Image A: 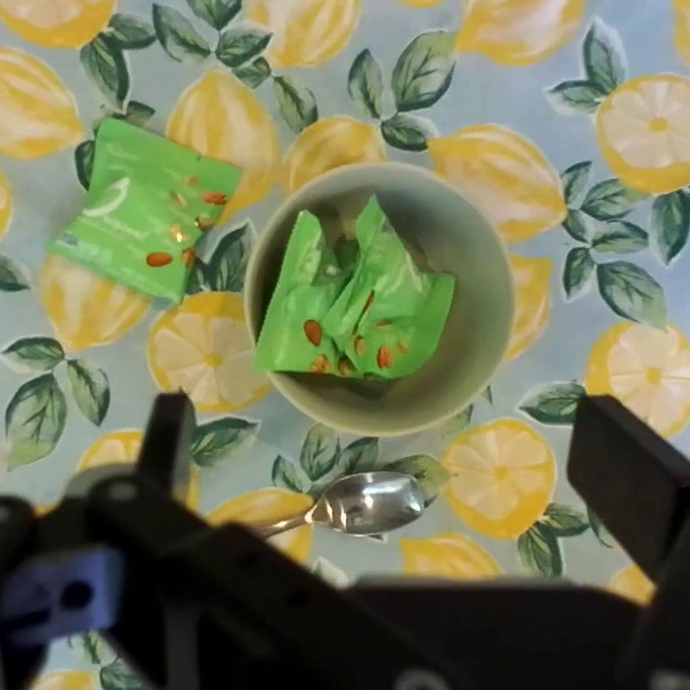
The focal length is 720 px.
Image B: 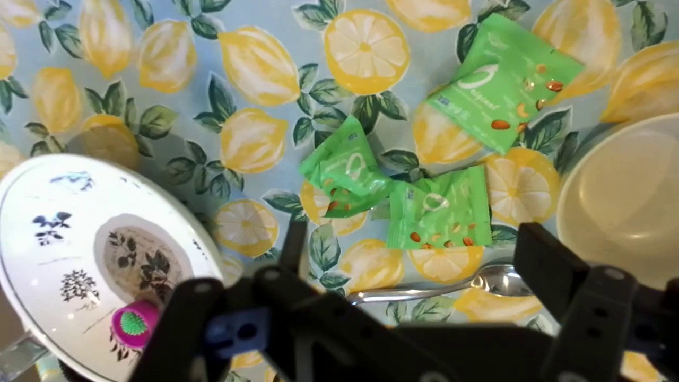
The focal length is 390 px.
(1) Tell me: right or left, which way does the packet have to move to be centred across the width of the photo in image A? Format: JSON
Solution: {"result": "right"}
